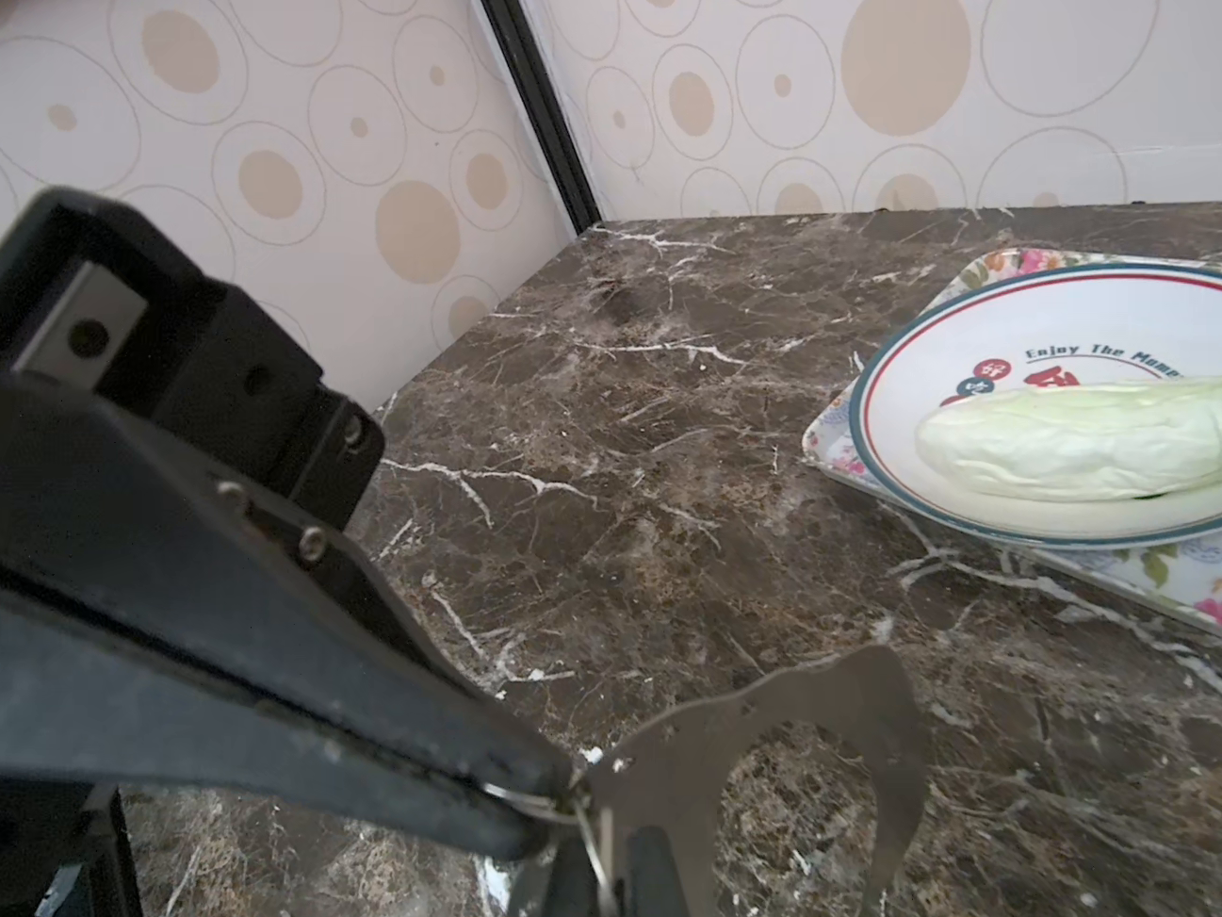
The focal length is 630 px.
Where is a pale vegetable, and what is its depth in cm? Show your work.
Pixel: (1115, 439)
Opposite edges: (1105, 384), (1111, 499)
Size in pixels = √((1111 − 1105)² + (499 − 384)²) = 115 px
Actual size ≈ 4.5 cm
Depth = focal length × actual size ÷ size in pixels = 630 × 4.5 ÷ 115 = 24.7 cm
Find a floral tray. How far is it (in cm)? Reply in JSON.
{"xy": [1214, 581], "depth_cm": 24.9}
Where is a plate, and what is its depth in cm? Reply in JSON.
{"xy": [1096, 321], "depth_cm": 34.8}
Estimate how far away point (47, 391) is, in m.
0.083
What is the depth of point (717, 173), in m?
0.690
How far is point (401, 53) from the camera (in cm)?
67.7
